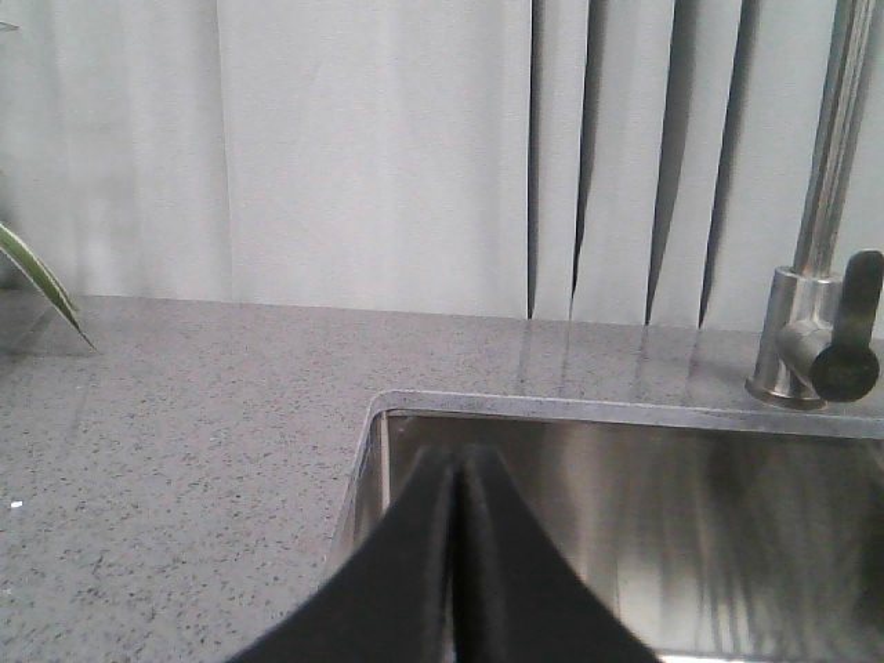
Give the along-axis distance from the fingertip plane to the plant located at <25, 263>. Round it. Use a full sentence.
The approach-axis offset between the TCP and the plant located at <25, 263> is 33 centimeters.
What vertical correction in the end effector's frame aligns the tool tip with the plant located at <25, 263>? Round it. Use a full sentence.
The TCP, moving up or down in gripper coordinates to center on the plant located at <25, 263>, needs to go 7 centimeters down.
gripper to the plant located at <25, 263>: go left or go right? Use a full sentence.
With respect to the fingers, the plant located at <25, 263> is located on the left.
